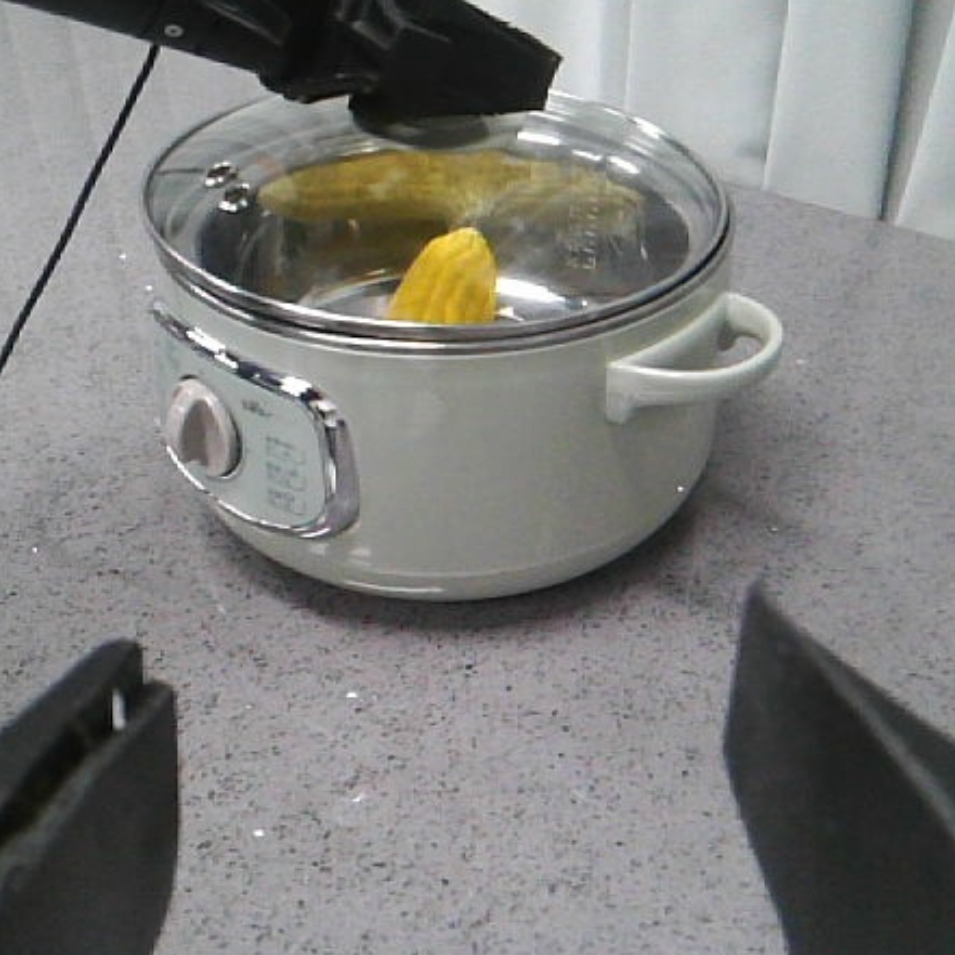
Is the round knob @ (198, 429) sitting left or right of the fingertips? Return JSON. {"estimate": "left"}
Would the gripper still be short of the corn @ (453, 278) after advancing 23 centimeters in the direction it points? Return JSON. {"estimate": true}
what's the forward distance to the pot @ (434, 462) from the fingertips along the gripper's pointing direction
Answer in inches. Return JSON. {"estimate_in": 9.6}
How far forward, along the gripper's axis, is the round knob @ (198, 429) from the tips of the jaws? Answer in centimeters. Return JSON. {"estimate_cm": 27.9}
